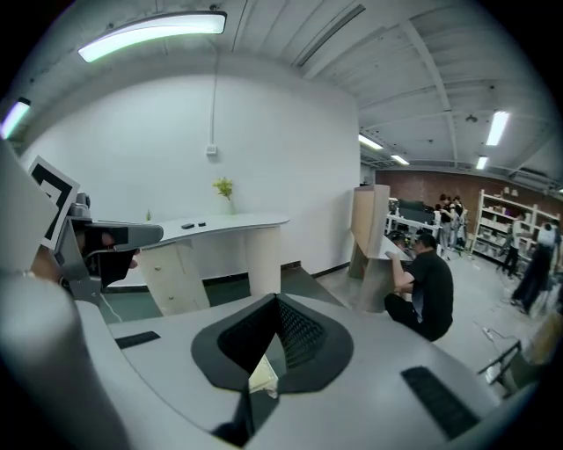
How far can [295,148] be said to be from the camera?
1.217 meters

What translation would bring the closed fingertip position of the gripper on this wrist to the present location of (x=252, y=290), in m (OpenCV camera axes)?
(-0.220, 0.473, 0.993)

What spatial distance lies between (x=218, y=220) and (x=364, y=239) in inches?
48.99

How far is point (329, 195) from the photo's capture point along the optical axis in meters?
1.524

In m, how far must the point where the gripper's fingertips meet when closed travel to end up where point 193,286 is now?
0.949

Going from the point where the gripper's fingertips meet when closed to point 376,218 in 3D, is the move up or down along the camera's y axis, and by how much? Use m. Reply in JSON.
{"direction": "up", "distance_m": 0.150}

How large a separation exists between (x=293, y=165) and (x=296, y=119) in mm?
512

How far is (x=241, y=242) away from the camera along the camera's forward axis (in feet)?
4.255

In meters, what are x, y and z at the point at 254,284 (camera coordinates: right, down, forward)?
(-0.200, 0.447, 1.052)

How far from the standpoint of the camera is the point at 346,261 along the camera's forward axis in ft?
6.570

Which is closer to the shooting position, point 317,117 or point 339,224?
point 317,117

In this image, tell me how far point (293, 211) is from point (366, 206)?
721 millimetres

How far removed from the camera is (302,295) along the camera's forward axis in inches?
47.07

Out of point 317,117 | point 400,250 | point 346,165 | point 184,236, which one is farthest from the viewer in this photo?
point 346,165

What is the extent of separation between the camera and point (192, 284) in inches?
30.35

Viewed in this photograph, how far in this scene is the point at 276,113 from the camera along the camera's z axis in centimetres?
105.2

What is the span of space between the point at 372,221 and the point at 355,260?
3.148 ft

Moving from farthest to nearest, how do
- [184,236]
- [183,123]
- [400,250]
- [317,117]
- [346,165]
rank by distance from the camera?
[346,165] > [317,117] > [400,250] > [183,123] > [184,236]

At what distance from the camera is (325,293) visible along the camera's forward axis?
121.6 centimetres

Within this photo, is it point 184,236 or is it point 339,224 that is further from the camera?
point 339,224

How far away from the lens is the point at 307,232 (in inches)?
60.66

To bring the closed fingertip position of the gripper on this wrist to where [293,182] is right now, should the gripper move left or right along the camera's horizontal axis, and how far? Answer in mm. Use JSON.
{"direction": "right", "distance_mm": 156}

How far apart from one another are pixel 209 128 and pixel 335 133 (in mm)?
1395

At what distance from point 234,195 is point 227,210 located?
0.487ft

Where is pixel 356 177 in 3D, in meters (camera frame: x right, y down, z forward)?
(1.093, -0.751, 1.638)

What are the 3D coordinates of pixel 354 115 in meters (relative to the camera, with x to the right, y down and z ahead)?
(1.058, -1.620, 1.375)

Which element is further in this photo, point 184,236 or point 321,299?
point 321,299
